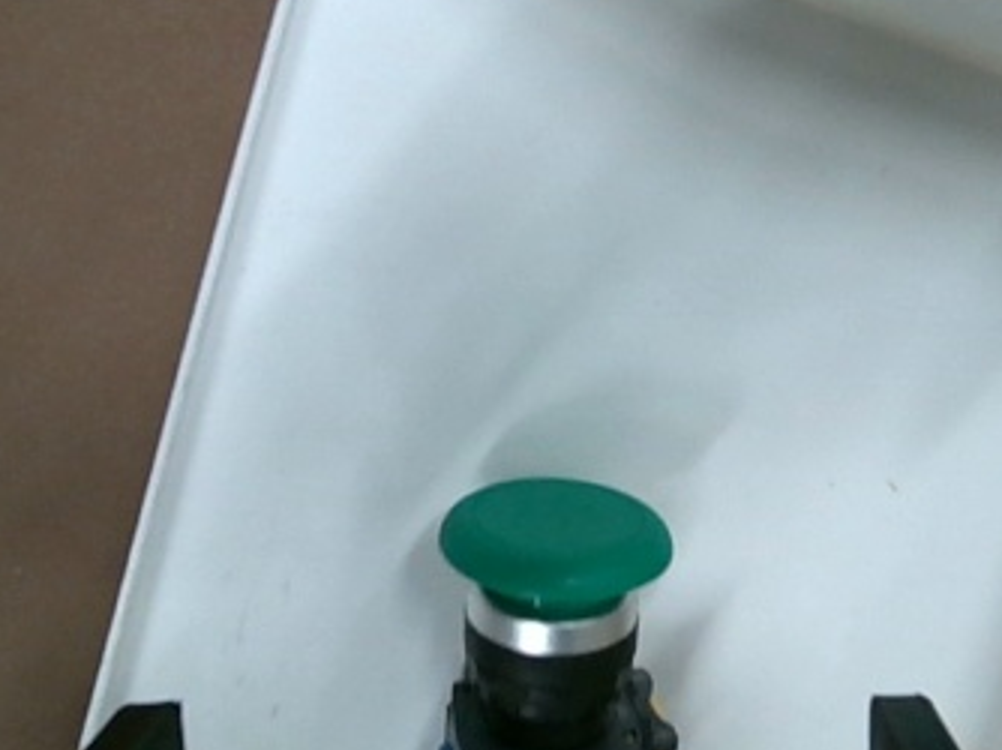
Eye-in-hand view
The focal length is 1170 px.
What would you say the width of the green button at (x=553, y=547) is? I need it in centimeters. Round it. 4 cm
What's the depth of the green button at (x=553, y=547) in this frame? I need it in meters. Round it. 0.18 m
